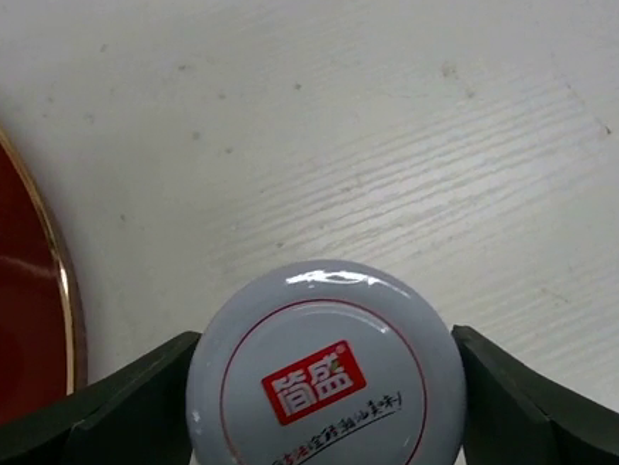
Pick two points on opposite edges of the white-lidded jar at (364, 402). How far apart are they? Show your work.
True size ~ 5.7 cm
Endpoints: (187, 402), (465, 402)
Size in the image = 465 - 187 = 278 px
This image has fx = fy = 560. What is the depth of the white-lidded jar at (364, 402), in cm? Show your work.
Depth = focal length * true size / size in the image = 560 * 5.7 / 278 = 11.5 cm
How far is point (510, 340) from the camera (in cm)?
21.2
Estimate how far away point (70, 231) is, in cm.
22.2
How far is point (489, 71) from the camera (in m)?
0.224
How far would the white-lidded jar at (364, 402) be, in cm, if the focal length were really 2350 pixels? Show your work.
Depth = focal length * true size / size in the image = 2350 * 5.7 / 278 = 48.2 cm
